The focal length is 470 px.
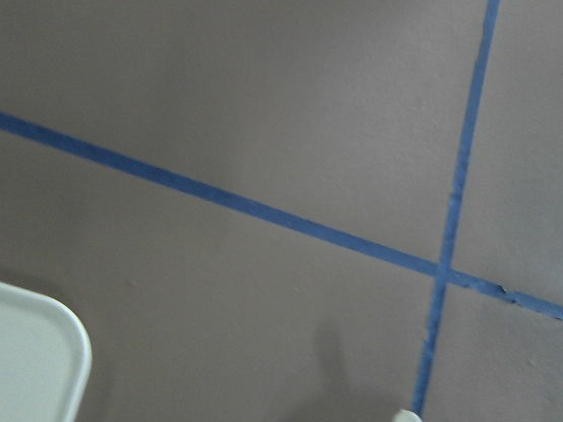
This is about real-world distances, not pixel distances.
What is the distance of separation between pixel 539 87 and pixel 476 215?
0.400 ft

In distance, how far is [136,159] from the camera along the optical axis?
298 mm

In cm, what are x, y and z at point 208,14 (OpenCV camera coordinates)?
(-5.0, -13.4, 32.2)

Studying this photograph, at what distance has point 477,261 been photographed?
1.126ft

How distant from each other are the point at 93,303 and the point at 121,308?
17 millimetres

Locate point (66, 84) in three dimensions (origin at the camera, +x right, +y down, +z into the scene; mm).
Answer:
(-134, -79, 294)

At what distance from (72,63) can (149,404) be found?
215 millimetres

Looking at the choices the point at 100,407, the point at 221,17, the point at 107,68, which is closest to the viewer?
the point at 100,407

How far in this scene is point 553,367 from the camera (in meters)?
0.34

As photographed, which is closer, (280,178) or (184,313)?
(184,313)

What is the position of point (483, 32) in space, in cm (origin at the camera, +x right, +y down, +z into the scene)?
(15.9, -14.1, 37.3)

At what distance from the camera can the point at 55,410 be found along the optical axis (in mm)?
265

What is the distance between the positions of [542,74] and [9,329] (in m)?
0.42

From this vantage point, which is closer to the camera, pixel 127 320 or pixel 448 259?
pixel 127 320

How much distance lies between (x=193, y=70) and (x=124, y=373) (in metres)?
0.20

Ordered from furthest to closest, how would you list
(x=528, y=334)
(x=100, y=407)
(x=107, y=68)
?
(x=528, y=334) > (x=107, y=68) > (x=100, y=407)

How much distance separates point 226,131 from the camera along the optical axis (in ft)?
1.03

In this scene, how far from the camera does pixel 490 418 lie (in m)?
0.33

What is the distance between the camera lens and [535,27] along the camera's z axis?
0.39 meters

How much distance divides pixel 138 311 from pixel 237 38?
0.19 metres

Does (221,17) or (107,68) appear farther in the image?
(221,17)

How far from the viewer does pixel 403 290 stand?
0.33 m

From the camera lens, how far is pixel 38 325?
0.882ft
